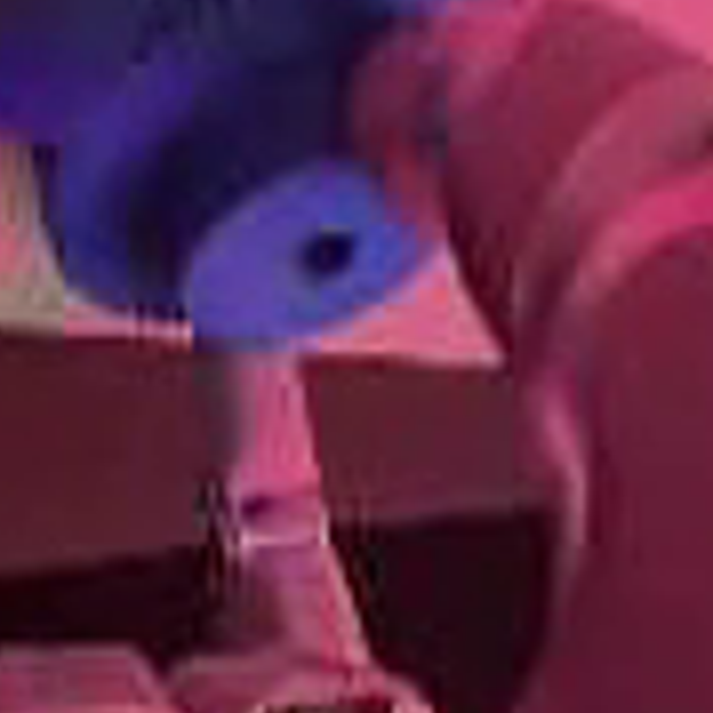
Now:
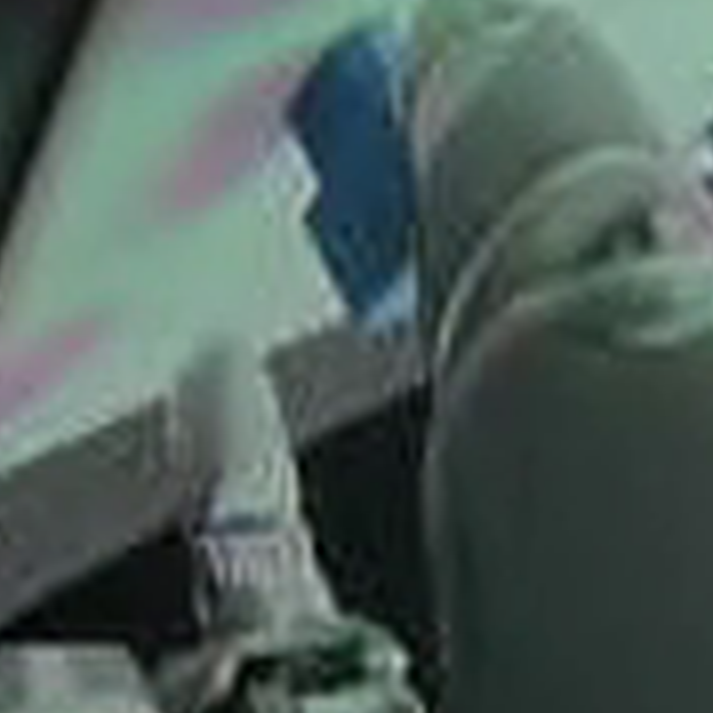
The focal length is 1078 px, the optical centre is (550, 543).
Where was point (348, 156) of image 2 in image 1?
out of view
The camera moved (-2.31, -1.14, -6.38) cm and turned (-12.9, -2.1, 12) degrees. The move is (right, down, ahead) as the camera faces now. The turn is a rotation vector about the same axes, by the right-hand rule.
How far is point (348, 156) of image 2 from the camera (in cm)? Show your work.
Same point in image 1: out of view, so can't triangulate
Depth by eye ~ 11.9 cm
